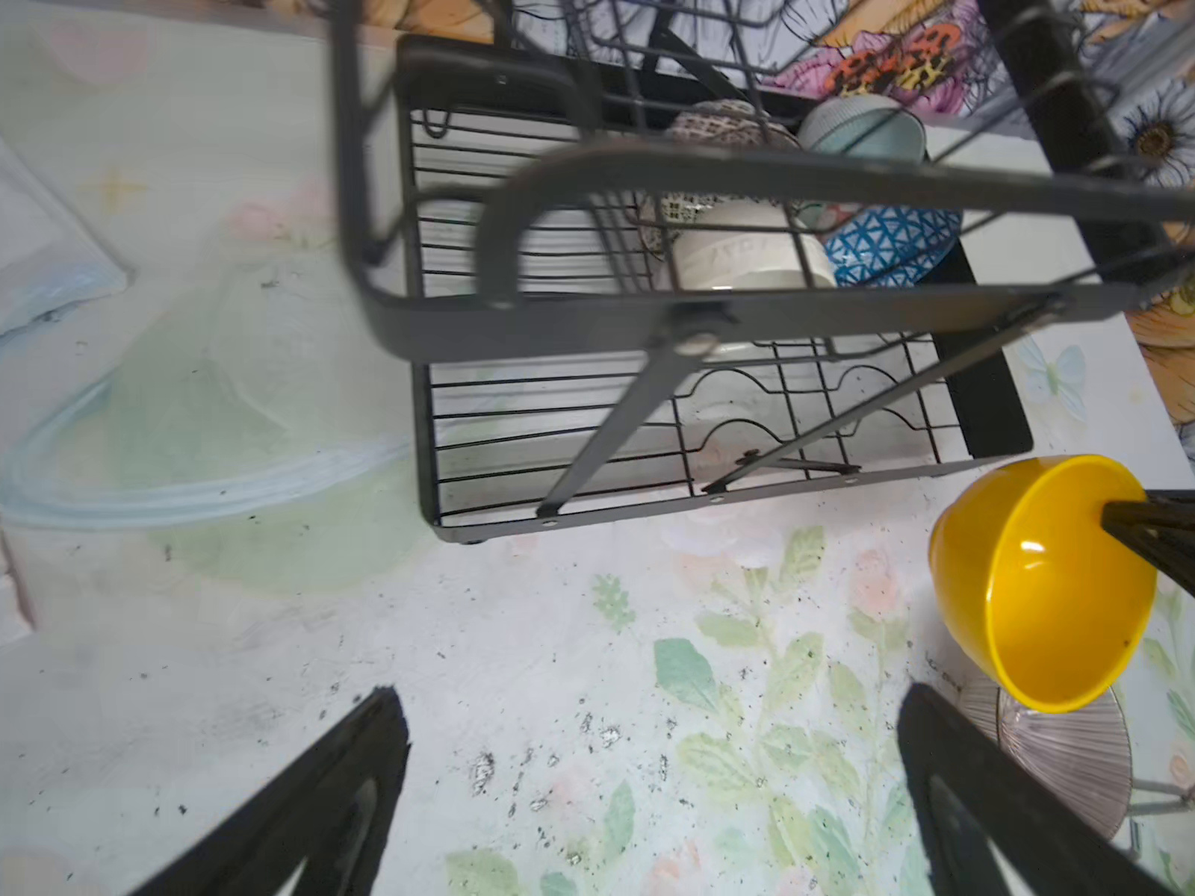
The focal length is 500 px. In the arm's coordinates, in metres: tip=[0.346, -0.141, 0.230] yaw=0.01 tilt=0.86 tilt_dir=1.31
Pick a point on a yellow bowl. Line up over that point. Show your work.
Yellow bowl: pixel (1043, 589)
Where the gripper would land: (536, 661)
Offset right in the picture ≈ 0.249 m
Offset up in the picture ≈ 0.033 m
Picture right, in the arm's axes = (cos(yaw), sin(yaw)) = (cos(0.01), sin(0.01)) = (1.000, 0.010)
Picture up, in the arm's axes = (-sin(yaw), cos(yaw)) = (-0.010, 1.000)
Move = offset right · picture right + offset up · picture up = 0.249 · (1.000, 0.010) + 0.033 · (-0.010, 1.000) = (0.249, 0.035) m
New position = tip + move = (0.346, -0.141) + (0.249, 0.035) = (0.595, -0.106) m
Length of the move = √(0.249² + 0.035²) = 0.251 m
Lined up before the move (within 0.02 m)? 0.251 ≥ 0.02, so no
